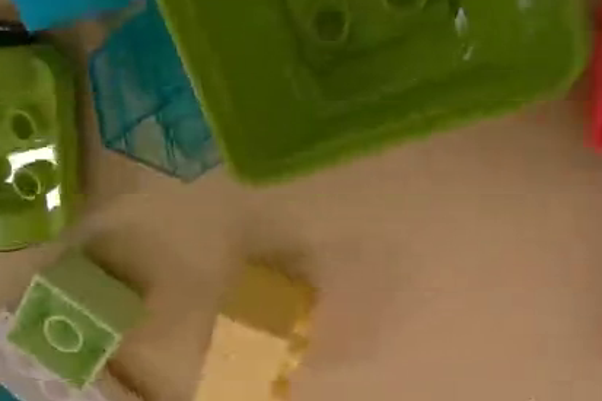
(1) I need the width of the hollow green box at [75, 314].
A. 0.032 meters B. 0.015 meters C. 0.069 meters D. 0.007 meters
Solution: A
